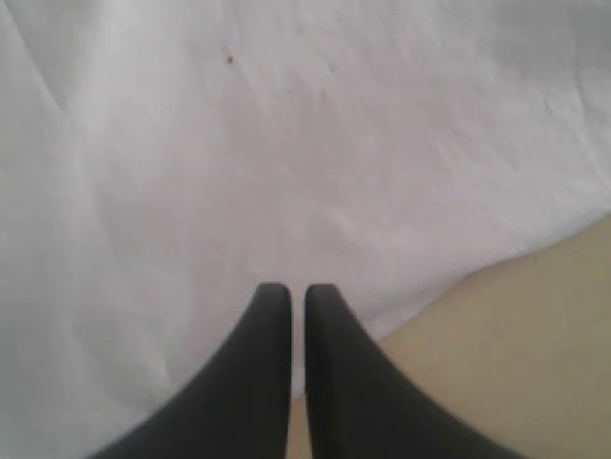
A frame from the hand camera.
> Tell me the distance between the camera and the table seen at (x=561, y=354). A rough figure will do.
30 centimeters
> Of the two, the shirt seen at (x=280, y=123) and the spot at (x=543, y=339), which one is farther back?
The spot at (x=543, y=339)
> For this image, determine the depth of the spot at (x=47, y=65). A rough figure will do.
23 centimeters
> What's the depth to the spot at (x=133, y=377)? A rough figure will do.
24 centimeters
